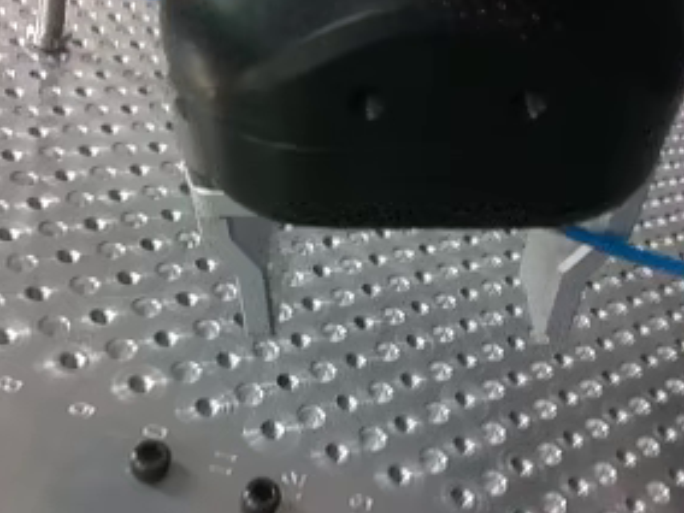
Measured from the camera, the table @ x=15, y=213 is 24.8 centimetres away.
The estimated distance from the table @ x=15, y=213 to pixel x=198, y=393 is 9.3 centimetres.
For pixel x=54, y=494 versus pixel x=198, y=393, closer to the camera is pixel x=54, y=494.
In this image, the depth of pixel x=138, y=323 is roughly 22.7 centimetres.
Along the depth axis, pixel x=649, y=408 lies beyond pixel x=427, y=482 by 6.2 centimetres.
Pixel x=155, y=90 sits 34.1 centimetres from the camera.
